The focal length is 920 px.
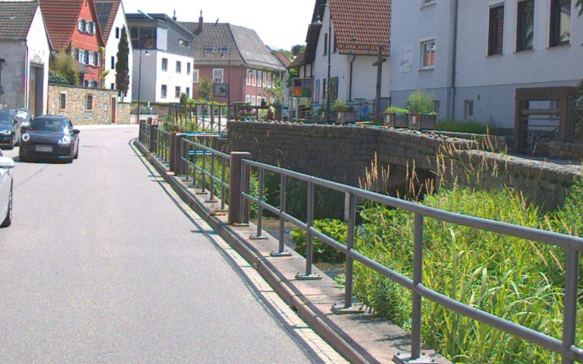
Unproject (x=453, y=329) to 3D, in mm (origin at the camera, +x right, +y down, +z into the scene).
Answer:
(1148, 991, 6513)

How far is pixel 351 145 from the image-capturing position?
71.3 feet

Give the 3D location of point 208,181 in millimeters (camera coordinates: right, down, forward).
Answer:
(-1952, -17, 21567)

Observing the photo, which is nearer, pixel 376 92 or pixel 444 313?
pixel 444 313

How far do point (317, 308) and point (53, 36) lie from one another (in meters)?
72.3

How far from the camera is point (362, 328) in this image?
7020mm

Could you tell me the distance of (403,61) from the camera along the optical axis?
4333 cm

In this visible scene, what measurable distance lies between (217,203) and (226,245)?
5.15 metres

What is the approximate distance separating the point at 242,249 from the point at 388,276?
4.83 metres

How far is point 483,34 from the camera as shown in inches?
1366

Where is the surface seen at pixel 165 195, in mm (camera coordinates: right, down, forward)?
(-2846, 300, 20724)

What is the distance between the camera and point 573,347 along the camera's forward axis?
4.44 m

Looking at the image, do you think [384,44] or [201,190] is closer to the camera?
[201,190]

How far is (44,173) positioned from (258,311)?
60.7 ft

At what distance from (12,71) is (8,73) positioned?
312 mm

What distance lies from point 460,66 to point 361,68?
1534 cm

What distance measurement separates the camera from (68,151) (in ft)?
99.0

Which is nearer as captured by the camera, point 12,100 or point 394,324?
point 394,324

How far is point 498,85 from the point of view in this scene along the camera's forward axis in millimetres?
33362

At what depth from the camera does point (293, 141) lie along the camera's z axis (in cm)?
2346

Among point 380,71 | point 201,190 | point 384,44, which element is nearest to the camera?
point 201,190

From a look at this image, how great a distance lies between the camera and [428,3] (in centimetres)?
4043

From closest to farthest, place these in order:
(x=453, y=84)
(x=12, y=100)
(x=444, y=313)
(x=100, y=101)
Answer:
(x=444, y=313) < (x=453, y=84) < (x=12, y=100) < (x=100, y=101)
